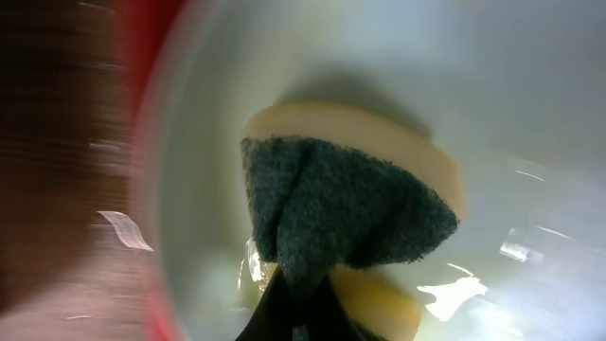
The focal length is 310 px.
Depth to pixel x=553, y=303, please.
101 millimetres
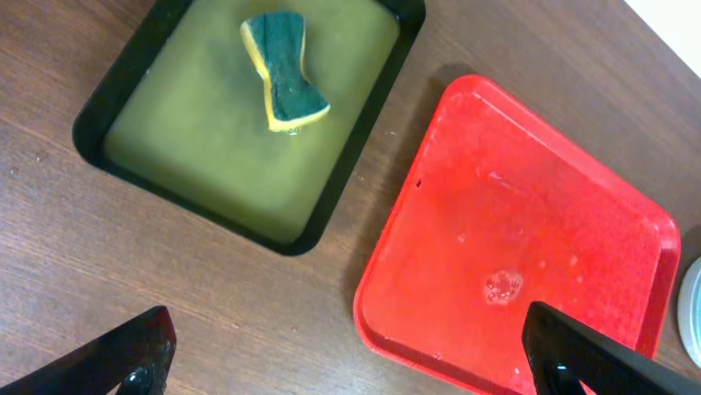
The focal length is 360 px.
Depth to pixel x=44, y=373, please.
61 millimetres
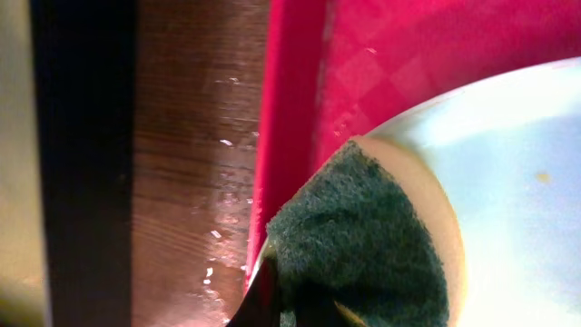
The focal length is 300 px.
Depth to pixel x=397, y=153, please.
89 millimetres
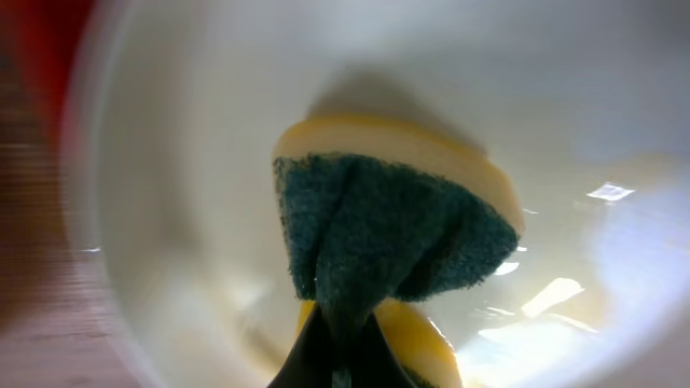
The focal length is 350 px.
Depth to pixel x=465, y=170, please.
92 millimetres
